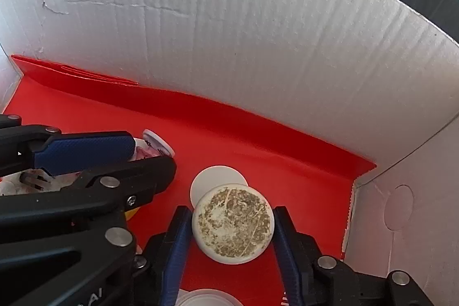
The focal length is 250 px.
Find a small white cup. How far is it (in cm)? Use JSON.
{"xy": [232, 225], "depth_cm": 9.7}
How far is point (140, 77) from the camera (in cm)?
12.3
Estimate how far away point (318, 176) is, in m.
0.14
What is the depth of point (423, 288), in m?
0.07
